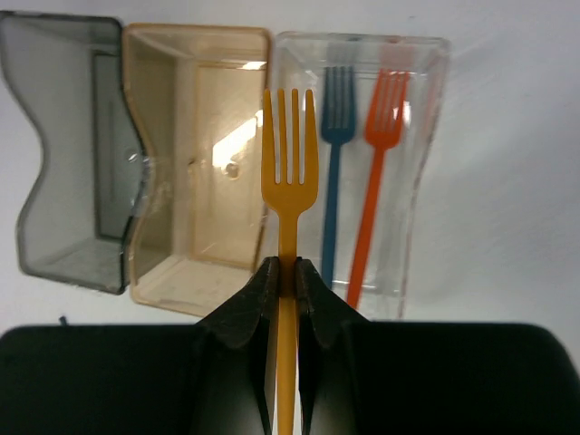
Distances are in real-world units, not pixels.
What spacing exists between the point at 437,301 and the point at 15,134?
0.349 metres

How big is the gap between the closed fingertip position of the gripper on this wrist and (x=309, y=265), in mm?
22

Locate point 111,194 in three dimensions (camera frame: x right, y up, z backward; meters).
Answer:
(-0.138, 0.017, -0.280)

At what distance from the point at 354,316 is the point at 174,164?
204mm

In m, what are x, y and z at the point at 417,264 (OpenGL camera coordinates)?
(0.089, -0.033, -0.242)

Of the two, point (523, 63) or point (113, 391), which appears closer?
point (113, 391)

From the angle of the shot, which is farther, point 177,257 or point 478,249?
point 177,257

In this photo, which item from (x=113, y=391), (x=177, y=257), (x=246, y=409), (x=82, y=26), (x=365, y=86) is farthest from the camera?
(x=177, y=257)

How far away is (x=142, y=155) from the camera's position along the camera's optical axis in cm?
22.0

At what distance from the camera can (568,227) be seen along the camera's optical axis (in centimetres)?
21.6

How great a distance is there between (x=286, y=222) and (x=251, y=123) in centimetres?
12.5

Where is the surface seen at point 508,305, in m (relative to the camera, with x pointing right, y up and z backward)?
(0.148, -0.060, -0.235)

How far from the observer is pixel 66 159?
25.2 cm

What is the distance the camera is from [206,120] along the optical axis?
250 millimetres

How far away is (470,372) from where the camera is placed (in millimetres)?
31

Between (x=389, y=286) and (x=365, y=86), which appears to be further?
(x=389, y=286)

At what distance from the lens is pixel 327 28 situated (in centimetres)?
22.0

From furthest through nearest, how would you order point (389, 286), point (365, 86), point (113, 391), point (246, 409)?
point (389, 286), point (365, 86), point (246, 409), point (113, 391)

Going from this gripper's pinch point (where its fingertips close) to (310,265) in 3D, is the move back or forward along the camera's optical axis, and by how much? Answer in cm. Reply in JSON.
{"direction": "back", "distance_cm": 1.9}

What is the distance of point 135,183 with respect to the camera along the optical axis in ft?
0.896

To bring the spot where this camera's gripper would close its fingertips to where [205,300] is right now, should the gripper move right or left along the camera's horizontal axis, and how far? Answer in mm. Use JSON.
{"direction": "left", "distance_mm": 51}

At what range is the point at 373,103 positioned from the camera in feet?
0.714

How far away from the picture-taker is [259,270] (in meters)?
0.124

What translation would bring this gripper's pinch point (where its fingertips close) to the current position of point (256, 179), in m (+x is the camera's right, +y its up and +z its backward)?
(-0.021, 0.046, -0.103)

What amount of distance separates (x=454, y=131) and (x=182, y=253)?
210 millimetres

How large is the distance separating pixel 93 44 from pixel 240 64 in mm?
109

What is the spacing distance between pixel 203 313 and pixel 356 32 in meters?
0.193
